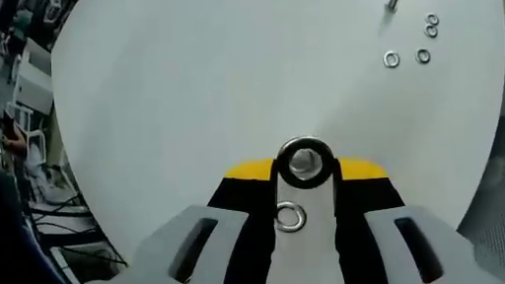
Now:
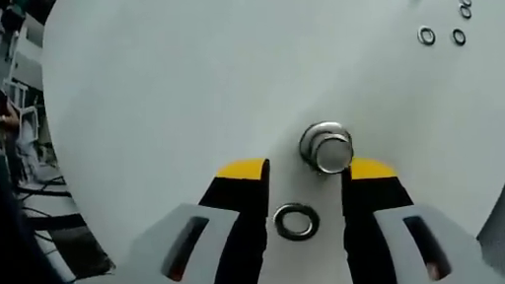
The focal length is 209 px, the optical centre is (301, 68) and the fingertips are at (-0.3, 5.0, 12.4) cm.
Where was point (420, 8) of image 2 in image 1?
[387, 35]
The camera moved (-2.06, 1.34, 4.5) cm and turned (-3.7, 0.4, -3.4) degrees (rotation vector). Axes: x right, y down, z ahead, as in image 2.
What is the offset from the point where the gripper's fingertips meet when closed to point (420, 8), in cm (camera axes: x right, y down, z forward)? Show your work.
Same point in image 1: (387, 35)
Lens distortion: too large to triangulate
Estimated depth ≈ 18.5 cm
Right of the camera ≈ 12.4 cm
Down from the camera ≈ -6.2 cm
Offset = (right, down, depth) − fingertips = (12.4, -6.2, 18.5) − (-0.3, 5.0, 12.4) = (12.7, -11.2, 6.1) cm
Would the fingertips close on that exact spot? no
